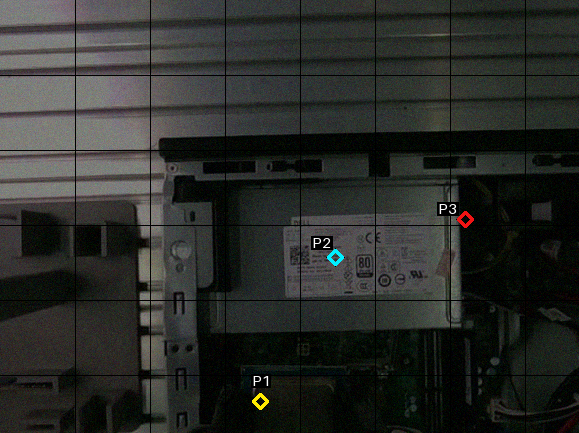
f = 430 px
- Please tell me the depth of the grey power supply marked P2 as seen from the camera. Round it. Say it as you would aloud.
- twenty-three centimetres
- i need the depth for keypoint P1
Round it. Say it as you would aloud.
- fifteen centimetres
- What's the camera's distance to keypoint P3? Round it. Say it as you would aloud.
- thirty-eight centimetres
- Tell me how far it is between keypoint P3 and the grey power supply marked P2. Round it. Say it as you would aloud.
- twenty centimetres
